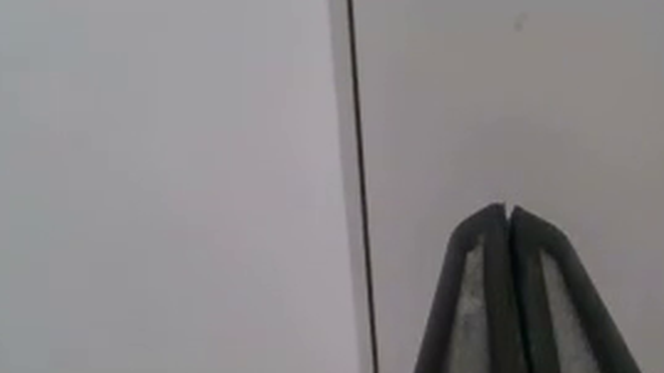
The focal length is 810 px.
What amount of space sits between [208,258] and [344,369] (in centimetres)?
23.1

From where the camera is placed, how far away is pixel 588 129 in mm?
487

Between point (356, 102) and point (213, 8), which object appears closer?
point (356, 102)

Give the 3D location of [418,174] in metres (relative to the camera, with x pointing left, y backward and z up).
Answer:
(-0.054, -0.503, 0.007)

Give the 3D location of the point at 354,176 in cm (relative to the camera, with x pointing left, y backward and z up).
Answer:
(-1.4, -49.5, 0.5)

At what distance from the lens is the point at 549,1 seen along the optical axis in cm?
44.4

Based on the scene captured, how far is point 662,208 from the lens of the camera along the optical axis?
20.46 inches

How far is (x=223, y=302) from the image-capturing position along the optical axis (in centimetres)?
98.1

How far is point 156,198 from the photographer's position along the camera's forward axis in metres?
0.907

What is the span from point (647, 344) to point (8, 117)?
2.130ft

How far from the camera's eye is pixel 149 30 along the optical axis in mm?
808

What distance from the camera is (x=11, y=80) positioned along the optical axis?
843 millimetres

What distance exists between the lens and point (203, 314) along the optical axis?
0.995m

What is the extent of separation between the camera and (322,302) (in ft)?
3.200

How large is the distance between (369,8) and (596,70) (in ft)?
0.448

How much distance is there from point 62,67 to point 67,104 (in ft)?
0.128

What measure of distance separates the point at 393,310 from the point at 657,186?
19.7cm

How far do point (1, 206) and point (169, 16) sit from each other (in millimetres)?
298

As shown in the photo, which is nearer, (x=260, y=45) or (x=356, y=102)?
(x=356, y=102)

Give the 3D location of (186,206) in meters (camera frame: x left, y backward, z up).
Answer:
(0.155, -0.911, -0.024)
